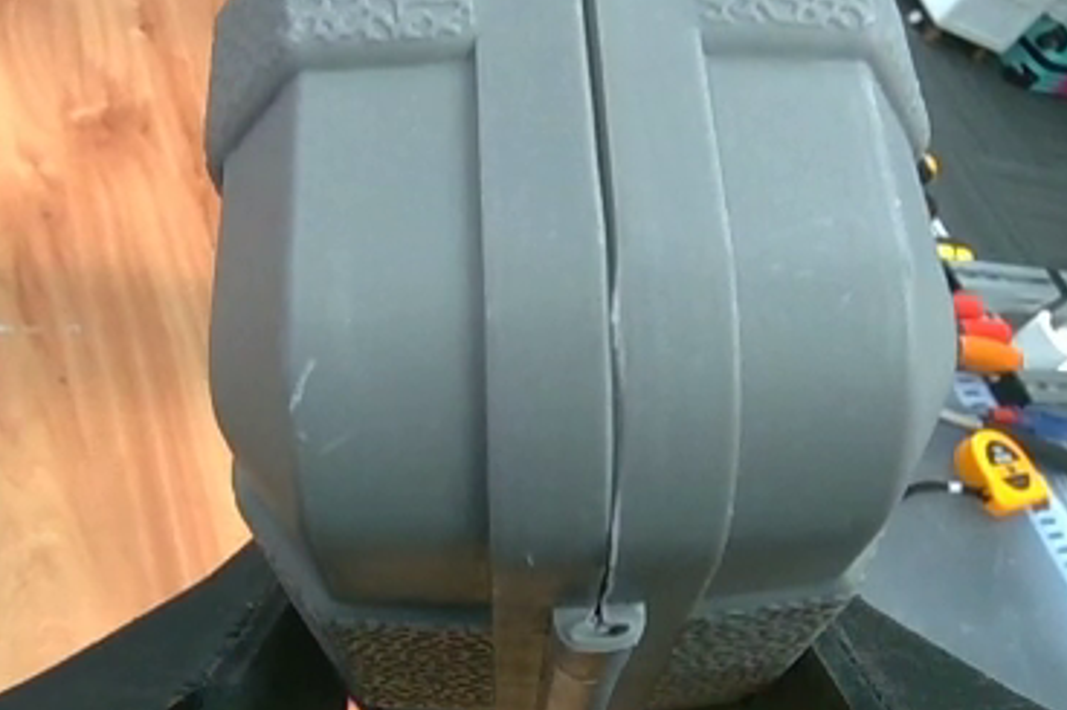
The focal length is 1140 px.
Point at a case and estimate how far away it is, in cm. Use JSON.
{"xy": [540, 30], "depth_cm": 6.8}
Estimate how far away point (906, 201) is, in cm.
6.9
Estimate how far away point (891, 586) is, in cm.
66.9
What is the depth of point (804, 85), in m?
0.070
